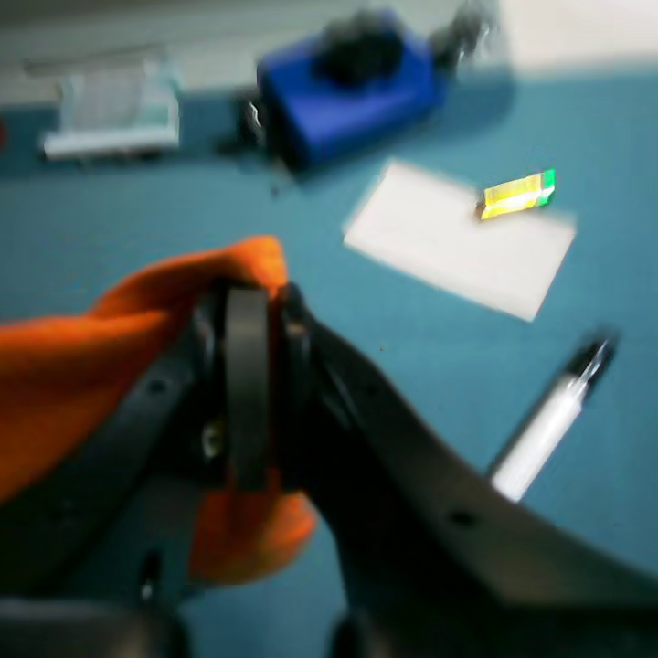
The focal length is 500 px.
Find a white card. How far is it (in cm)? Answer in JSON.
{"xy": [454, 239], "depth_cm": 34.7}
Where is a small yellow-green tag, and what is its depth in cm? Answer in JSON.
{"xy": [517, 193], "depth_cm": 34.9}
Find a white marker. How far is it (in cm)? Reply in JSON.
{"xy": [542, 420], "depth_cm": 28.2}
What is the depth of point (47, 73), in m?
0.477
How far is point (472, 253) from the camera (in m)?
0.341
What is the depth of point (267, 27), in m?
0.460
